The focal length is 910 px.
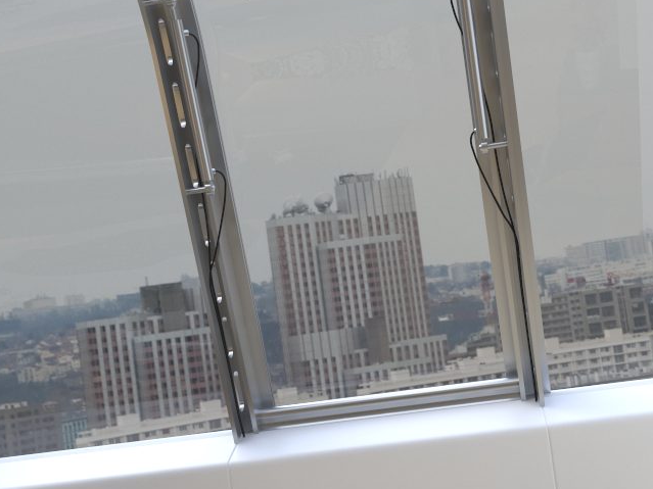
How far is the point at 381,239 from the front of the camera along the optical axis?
15.1 feet

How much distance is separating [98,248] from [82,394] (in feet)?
2.73

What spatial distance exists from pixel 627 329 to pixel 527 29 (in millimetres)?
1583

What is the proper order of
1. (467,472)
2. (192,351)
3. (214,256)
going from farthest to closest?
(192,351) > (214,256) > (467,472)

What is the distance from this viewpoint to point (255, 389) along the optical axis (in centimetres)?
473

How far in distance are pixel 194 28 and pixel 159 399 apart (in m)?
1.96

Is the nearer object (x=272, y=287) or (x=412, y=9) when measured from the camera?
(x=412, y=9)

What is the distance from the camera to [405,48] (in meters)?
4.39

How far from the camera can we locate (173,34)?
13.8 ft

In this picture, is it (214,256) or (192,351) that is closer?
(214,256)

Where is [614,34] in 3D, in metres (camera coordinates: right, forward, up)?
(1.36, 4.24, 0.99)

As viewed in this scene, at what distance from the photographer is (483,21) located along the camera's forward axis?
4.28 metres

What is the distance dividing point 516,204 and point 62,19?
7.75 ft

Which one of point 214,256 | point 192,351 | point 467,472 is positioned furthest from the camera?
point 192,351

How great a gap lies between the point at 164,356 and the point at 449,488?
1.69 m

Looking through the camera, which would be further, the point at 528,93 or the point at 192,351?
the point at 192,351

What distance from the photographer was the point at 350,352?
475cm

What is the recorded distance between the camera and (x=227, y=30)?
14.7 feet

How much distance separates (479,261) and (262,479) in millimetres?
1521

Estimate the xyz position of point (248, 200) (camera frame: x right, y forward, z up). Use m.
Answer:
(-0.39, 4.64, 0.22)

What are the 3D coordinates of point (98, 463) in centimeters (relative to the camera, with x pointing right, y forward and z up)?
(-116, 465, -112)

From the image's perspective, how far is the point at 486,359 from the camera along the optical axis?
466cm

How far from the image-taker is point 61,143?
4.71m
